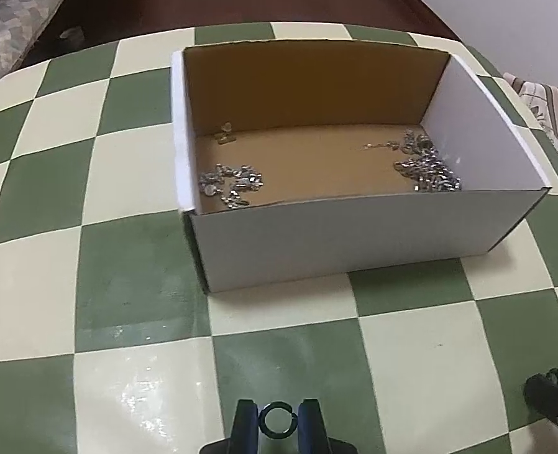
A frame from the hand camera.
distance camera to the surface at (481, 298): 8.1 inches
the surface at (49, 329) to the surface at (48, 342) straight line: 0.3 inches
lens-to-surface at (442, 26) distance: 49.9 inches
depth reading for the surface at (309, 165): 9.7 inches
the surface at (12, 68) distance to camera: 16.5 inches
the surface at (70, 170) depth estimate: 9.4 inches
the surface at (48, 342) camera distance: 6.8 inches
